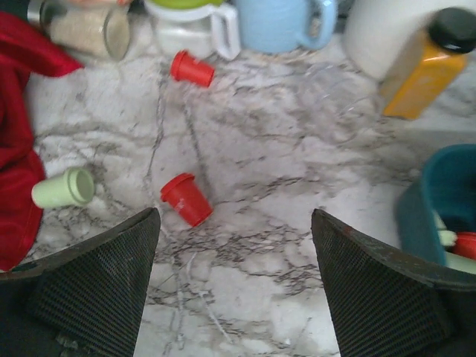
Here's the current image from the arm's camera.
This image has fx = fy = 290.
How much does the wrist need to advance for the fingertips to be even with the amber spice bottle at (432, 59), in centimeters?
16.3 cm
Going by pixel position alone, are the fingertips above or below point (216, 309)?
Above
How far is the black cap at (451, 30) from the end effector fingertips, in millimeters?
248 mm
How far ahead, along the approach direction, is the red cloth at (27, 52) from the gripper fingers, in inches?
8.0 in
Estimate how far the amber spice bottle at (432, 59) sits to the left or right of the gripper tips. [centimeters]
Right 17.9 cm
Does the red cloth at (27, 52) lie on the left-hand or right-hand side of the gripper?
Left
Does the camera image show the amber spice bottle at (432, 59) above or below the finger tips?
Above
